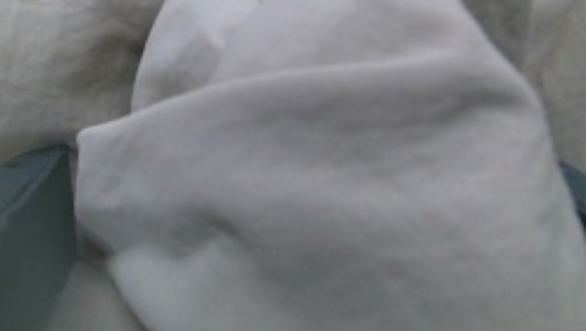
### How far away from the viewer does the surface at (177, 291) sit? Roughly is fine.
7 centimetres

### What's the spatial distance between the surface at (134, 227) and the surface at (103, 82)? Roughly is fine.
3 centimetres

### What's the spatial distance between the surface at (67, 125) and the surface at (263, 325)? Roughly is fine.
5 centimetres

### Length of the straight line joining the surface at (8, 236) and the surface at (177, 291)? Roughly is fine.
2 centimetres

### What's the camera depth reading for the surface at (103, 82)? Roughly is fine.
8 centimetres

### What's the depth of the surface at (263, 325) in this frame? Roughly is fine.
6 centimetres

